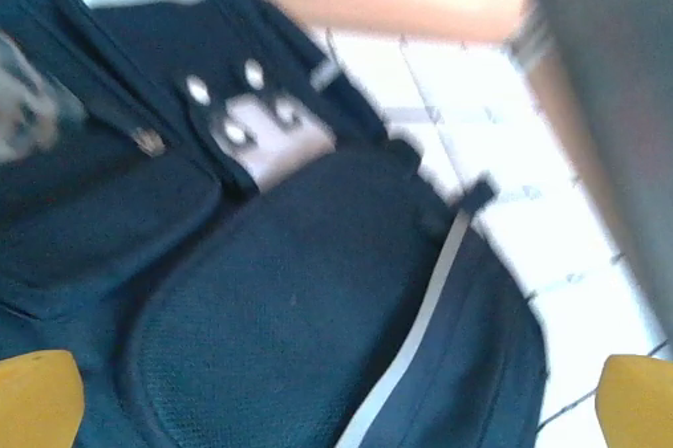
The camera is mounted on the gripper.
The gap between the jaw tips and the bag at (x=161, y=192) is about 17.4 cm.
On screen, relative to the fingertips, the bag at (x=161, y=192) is higher.
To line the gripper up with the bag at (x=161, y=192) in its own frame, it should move 8.1 cm to the left and 3.8 cm down.
